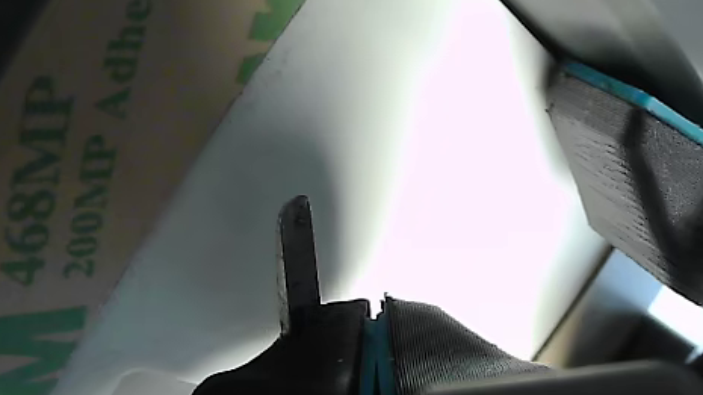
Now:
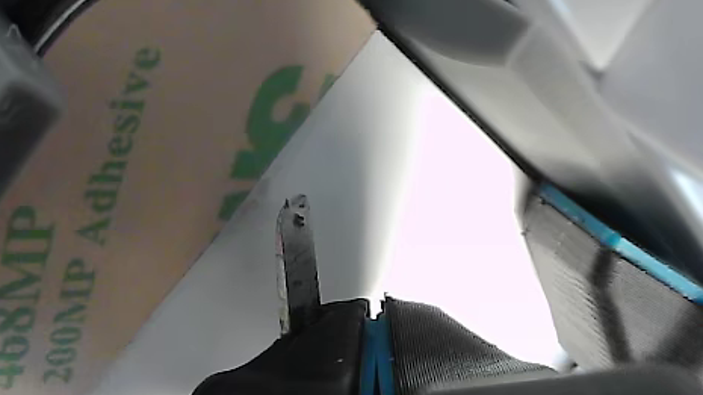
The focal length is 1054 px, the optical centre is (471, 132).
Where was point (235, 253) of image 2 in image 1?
[258, 129]
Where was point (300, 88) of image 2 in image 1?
out of view
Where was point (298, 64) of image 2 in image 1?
out of view
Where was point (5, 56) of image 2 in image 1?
out of view
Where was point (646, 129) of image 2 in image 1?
hidden
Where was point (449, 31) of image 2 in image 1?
out of view
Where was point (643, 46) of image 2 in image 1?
out of view
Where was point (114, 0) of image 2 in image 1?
out of view
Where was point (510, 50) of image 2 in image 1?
out of view
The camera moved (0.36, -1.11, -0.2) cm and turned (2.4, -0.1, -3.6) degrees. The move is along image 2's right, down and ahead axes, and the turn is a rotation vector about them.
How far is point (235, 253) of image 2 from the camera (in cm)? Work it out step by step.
Match in image 1: (258, 129)
Lens distortion: too large to triangulate
Estimated depth ≈ 11.9 cm
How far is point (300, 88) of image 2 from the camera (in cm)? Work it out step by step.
Match in image 1: out of view, so can't triangulate
Estimated depth ≈ 11.4 cm
